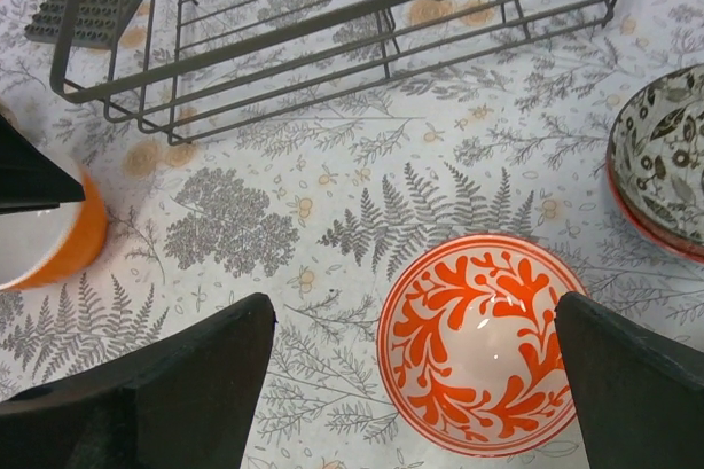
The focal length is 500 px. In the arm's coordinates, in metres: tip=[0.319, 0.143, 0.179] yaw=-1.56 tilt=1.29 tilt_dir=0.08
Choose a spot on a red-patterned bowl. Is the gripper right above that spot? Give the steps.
Red-patterned bowl: at (470, 366)
Where the gripper would land: (482, 378)
Error right in the image: about -0.007 m
Error up in the image: about 0.007 m
Image right, in the arm's axes = (cos(yaw), sin(yaw)) = (cos(-1.56), sin(-1.56)) = (0.011, -1.000)
Image up, in the arm's axes = (-sin(yaw), cos(yaw)) = (1.000, 0.011)
Move = error right * image right + error up * image up = -0.007 * (0.011, -1.000) + 0.007 * (1.000, 0.011) = (0.007, 0.007) m
Target = tip + move = (0.319, 0.143) + (0.007, 0.007) = (0.326, 0.150) m
Length of the move = sqrt(0.007^2 + 0.007^2) = 0.010 m
Lined up (within 0.02 m)? 0.010 < 0.02, so yes
